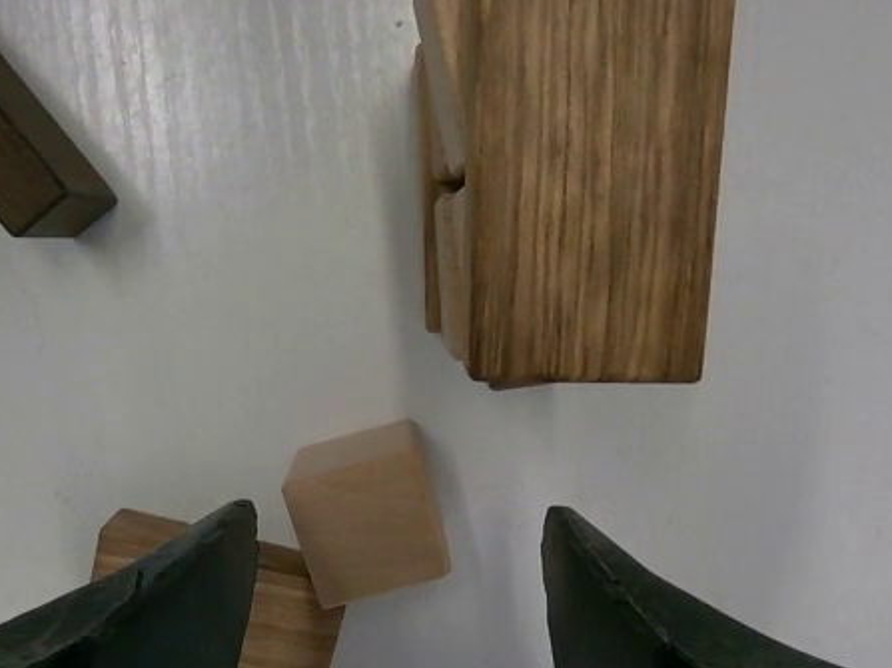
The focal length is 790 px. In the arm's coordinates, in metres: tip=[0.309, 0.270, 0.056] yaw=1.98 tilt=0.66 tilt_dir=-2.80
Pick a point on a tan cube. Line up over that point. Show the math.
Tan cube: at (366, 513)
Where the gripper would land: (396, 494)
Gap right in the image ≈ -0.006 m
Gap up in the image ≈ -0.005 m
Image right, in the arm's axes = (cos(yaw), sin(yaw)) = (cos(1.98), sin(1.98)) = (-0.398, 0.917)
Image up, in the arm's axes = (-sin(yaw), cos(yaw)) = (-0.917, -0.398)
Move = gap right × image right + gap up × image up = -0.006 × (-0.398, 0.917) + (-0.005) × (-0.917, -0.398) = (0.007, -0.004) m
New position = tip + move = (0.309, 0.270) + (0.007, -0.004) = (0.316, 0.266) m
Distance to move = √(0.007² + (-0.004)²) = 0.008 m
Already lined up (within 0.02 m)? 0.008 < 0.02, so yes
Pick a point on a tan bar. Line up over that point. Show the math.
Tan bar: at (280, 625)
Where the gripper would land: (396, 494)
Gap right in the image ≈ -0.028 m
Gap up in the image ≈ -0.037 m
Image right, in the arm's axes = (cos(yaw), sin(yaw)) = (cos(1.98), sin(1.98)) = (-0.398, 0.917)
Image up, in the arm's axes = (-sin(yaw), cos(yaw)) = (-0.917, -0.398)
Move = gap right × image right + gap up × image up = -0.028 × (-0.398, 0.917) + (-0.037) × (-0.917, -0.398) = (0.045, -0.011) m
New position = tip + move = (0.309, 0.270) + (0.045, -0.011) = (0.354, 0.259) m
Distance to move = √(0.045² + (-0.011)²) = 0.046 m
Already lined up (within 0.02 m)? 0.046 ≥ 0.02, so no
